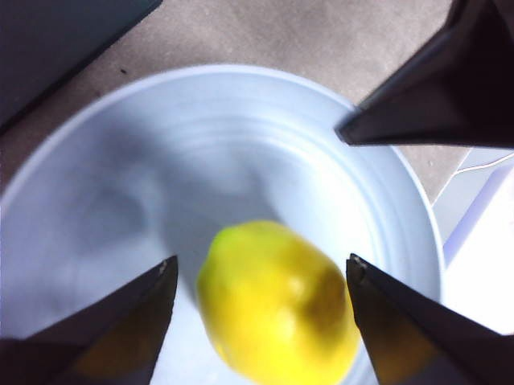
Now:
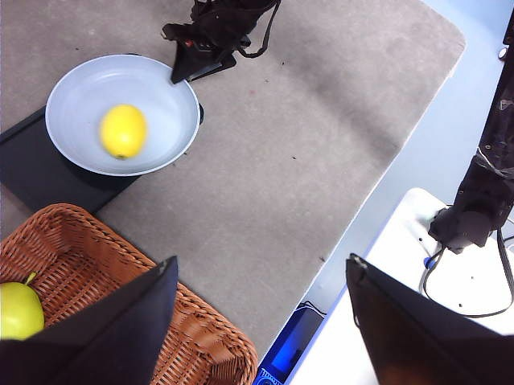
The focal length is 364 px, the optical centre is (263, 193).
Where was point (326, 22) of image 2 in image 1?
out of view
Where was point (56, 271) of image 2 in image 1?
out of view
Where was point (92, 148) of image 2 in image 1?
out of view
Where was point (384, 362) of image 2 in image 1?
on the gripper
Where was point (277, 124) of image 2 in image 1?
[312, 23]
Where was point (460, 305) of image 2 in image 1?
out of view
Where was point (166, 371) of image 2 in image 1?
out of view
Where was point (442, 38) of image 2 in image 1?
out of view
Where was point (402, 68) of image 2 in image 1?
out of view
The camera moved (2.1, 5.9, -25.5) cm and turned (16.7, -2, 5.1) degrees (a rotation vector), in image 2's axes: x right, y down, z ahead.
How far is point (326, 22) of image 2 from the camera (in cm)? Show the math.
In image 1: out of view, so can't triangulate
Depth ≈ 72.0 cm
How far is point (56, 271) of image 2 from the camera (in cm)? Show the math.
In image 1: out of view, so can't triangulate
Depth ≈ 43.3 cm
